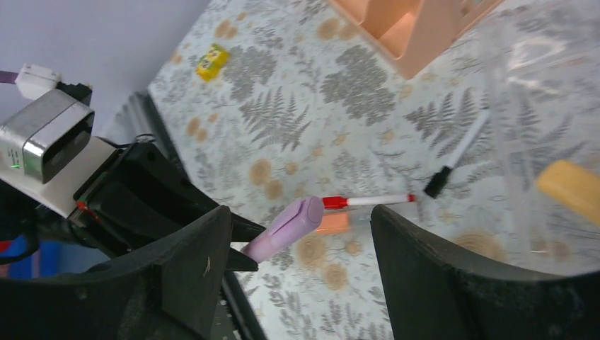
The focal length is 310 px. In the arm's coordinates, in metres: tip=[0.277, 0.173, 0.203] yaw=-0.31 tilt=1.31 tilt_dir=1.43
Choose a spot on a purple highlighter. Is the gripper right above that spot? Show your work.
Purple highlighter: at (298, 219)
Spot straight below the gripper: (410, 254)
Gap right in the picture ≈ -0.024 m
Gap up in the picture ≈ 0.007 m
Picture right, in the arm's axes = (cos(yaw), sin(yaw)) = (cos(-0.31), sin(-0.31)) = (0.952, -0.305)
Picture up, in the arm's axes = (-sin(yaw), cos(yaw)) = (0.305, 0.952)
Move = gap right × picture right + gap up × picture up = -0.024 × (0.952, -0.305) + 0.007 × (0.305, 0.952) = (-0.021, 0.014) m
Target = tip + move = (0.277, 0.173) + (-0.021, 0.014) = (0.256, 0.187) m
Distance to move = √((-0.021)² + 0.014²) = 0.025 m
Lined up (within 0.02 m)? 0.025 ≥ 0.02, so no
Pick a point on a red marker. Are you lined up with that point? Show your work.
Red marker: at (334, 202)
Spot straight below the gripper: (410, 254)
Gap right in the picture ≈ -0.075 m
Gap up in the picture ≈ 0.064 m
Picture right, in the arm's axes = (cos(yaw), sin(yaw)) = (cos(-0.31), sin(-0.31)) = (0.952, -0.305)
Picture up, in the arm's axes = (-sin(yaw), cos(yaw)) = (0.305, 0.952)
Move = gap right × picture right + gap up × picture up = -0.075 × (0.952, -0.305) + 0.064 × (0.305, 0.952) = (-0.052, 0.084) m
Target = tip + move = (0.277, 0.173) + (-0.052, 0.084) = (0.225, 0.257) m
Distance to move = √((-0.052)² + 0.084²) = 0.099 m
Lined up (within 0.02 m)? 0.099 ≥ 0.02, so no
